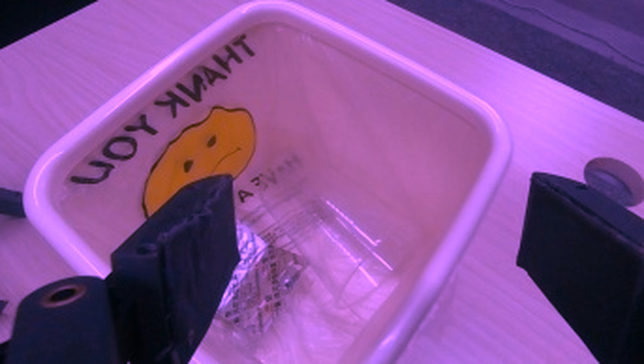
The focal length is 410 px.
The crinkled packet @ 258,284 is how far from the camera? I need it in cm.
28.6

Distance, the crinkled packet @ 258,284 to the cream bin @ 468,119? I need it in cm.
18.0

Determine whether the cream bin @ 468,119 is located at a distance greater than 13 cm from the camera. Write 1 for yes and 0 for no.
1

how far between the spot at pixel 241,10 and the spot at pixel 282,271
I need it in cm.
17.3

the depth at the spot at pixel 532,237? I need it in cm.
8.9

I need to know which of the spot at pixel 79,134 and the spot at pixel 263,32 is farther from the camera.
spot at pixel 263,32

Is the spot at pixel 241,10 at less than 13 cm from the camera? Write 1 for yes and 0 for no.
0

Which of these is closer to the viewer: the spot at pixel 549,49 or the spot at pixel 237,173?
spot at pixel 237,173

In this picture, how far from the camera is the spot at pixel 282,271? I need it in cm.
29.2

